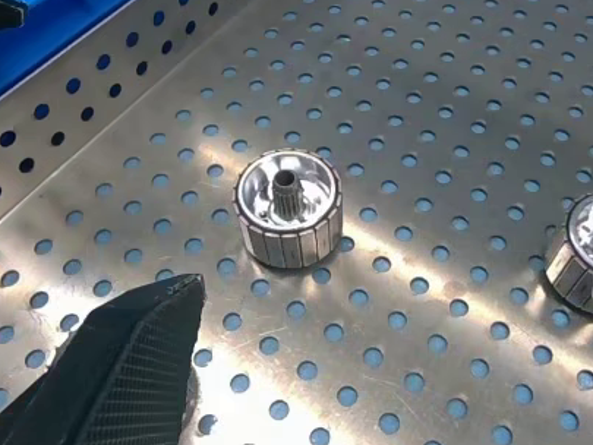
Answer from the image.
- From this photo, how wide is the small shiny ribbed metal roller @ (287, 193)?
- Maybe 4.1 cm.
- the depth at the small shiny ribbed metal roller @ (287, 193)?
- Depth: 21.5 cm.
